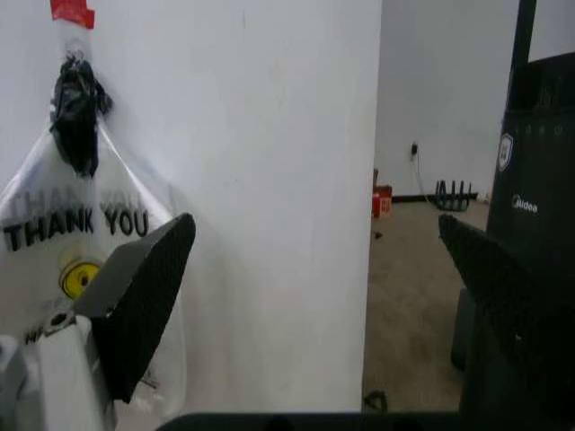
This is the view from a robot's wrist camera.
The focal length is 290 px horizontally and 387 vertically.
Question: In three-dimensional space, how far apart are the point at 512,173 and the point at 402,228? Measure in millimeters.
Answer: 1826

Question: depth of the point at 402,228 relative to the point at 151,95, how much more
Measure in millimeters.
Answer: 1705

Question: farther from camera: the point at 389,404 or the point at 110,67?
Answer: point at 389,404

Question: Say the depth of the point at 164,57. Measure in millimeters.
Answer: 474

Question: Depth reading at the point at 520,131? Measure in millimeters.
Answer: 430

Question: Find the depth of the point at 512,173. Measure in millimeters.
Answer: 439

